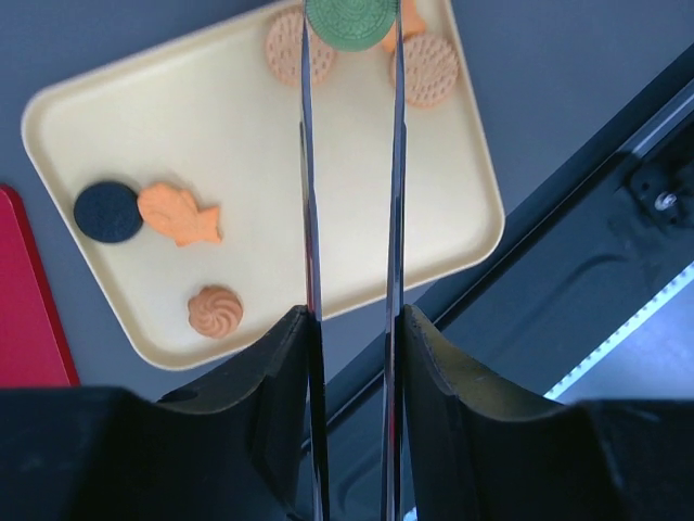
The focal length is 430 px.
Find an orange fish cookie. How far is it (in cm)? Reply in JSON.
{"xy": [179, 214], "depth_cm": 30.5}
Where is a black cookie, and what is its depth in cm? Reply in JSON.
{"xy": [108, 210], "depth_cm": 30.4}
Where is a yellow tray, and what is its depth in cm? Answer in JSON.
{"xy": [325, 195], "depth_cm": 32.6}
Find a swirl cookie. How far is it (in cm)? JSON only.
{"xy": [215, 310], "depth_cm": 33.0}
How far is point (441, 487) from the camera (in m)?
0.077
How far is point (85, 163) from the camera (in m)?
0.306
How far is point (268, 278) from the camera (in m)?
0.340
